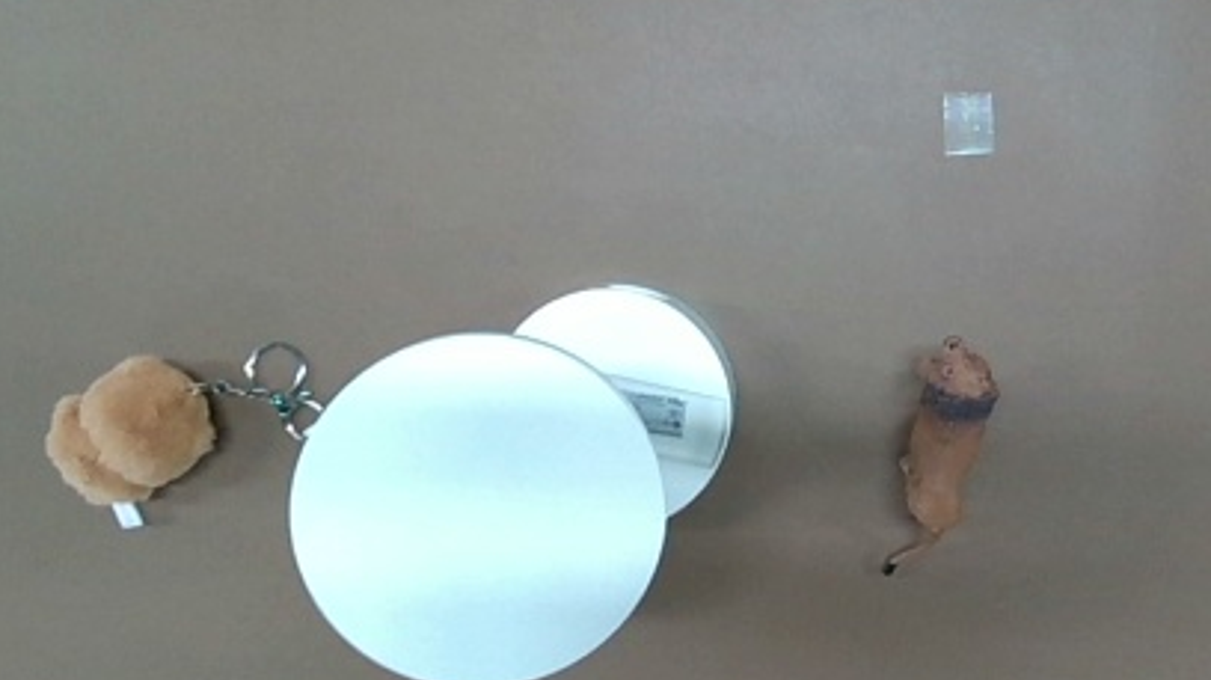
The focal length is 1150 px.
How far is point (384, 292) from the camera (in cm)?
58.0
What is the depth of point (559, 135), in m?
0.570
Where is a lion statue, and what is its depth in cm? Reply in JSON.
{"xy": [945, 443], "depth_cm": 52.9}
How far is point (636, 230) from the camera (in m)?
0.573
